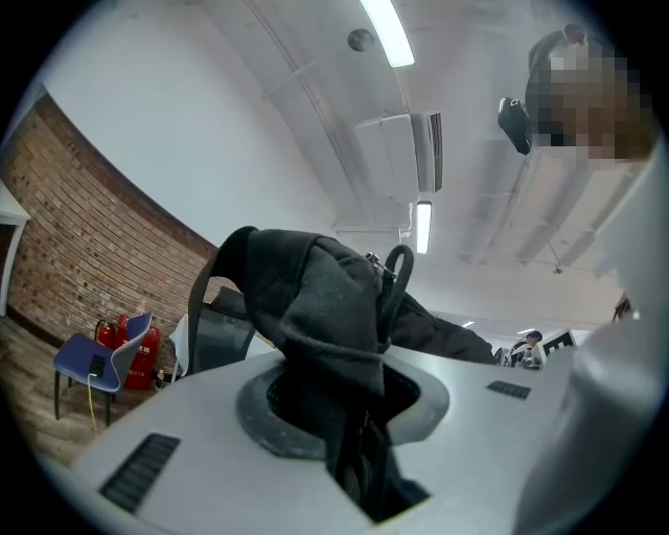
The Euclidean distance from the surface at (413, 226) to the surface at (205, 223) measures 2.58 metres.
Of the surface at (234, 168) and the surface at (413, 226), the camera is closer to the surface at (234, 168).
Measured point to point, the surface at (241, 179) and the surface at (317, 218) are 1.17 metres apart.
